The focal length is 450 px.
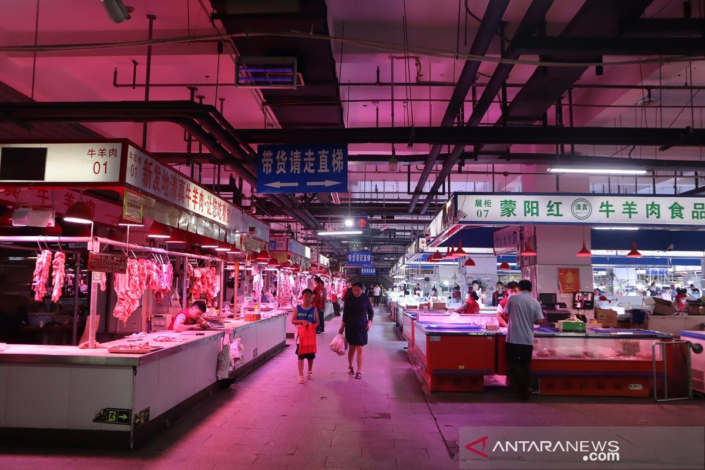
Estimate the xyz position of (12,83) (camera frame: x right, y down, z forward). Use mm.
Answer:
(-5830, -2595, 7637)

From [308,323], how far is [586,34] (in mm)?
6410

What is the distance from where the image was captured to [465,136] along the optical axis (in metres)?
6.71

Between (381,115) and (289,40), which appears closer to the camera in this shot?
(289,40)

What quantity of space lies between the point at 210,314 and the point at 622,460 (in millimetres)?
7882

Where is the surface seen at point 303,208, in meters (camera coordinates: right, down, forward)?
(-1.38, -0.75, 12.54)

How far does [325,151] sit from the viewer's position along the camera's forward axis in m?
7.02

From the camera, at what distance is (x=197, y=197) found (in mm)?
7277

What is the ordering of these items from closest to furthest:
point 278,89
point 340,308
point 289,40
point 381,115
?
point 289,40 < point 278,89 < point 381,115 < point 340,308

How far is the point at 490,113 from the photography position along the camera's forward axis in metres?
10.2

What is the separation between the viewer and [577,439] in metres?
5.10

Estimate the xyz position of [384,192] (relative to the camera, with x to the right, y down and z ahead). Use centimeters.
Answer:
(108, -141, 1497)

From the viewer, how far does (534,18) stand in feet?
14.5

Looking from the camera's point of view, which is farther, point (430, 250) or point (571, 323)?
point (430, 250)

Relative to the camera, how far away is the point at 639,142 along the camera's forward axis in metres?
6.86

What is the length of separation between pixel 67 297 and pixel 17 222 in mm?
6211

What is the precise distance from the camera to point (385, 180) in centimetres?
1477

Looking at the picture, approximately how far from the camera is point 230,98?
9328 millimetres

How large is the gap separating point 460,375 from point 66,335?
9091mm

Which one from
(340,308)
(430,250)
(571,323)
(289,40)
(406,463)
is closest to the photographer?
(406,463)

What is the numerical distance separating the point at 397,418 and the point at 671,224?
6331mm

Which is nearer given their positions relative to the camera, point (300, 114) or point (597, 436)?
point (597, 436)

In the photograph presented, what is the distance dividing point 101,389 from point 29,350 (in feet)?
3.83
